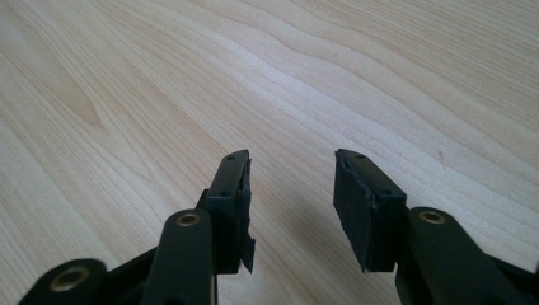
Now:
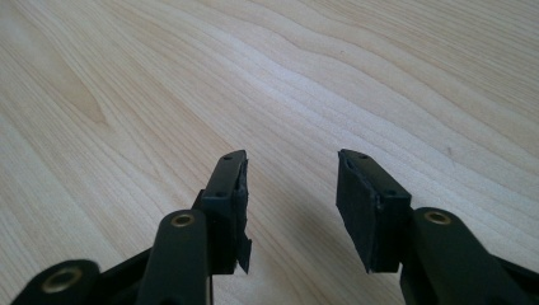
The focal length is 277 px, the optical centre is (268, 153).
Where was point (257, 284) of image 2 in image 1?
[249, 285]
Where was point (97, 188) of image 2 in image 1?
[91, 190]
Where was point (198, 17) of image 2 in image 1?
[193, 18]
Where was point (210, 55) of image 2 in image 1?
[204, 57]
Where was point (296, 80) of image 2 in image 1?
[290, 83]
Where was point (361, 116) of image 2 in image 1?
[354, 119]
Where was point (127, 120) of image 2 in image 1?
[122, 122]
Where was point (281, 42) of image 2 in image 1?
[275, 44]
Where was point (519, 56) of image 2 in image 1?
[511, 60]
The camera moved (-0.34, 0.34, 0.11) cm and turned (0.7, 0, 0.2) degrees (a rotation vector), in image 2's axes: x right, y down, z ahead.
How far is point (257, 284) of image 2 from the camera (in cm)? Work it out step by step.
Match in image 1: (249, 285)
Lens distortion: small
Corrected for the turn = (249, 285) rotated by (-0.7, 0, -0.2) degrees = (249, 289)
Parallax in x = 249 − 257 = -8 px, too small to triangulate
Depth ≈ 12.1 cm
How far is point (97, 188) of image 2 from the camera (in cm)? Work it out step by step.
Match in image 1: (91, 190)
Lens distortion: small
Corrected for the turn = (91, 190) rotated by (-0.7, 0, -0.2) degrees = (91, 194)
Parallax in x = 91 − 97 = -6 px, too small to triangulate
Depth ≈ 14.5 cm
